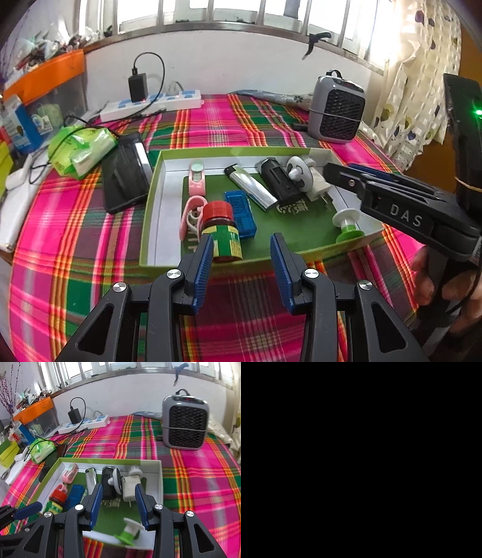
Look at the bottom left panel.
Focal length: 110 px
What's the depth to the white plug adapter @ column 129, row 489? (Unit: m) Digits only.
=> 0.168
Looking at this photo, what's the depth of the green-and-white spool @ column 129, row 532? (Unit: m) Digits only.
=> 0.115
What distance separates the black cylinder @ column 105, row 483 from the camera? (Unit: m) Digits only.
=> 0.186
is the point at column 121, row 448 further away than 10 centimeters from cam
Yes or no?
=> yes
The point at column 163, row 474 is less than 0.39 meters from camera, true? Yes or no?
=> yes
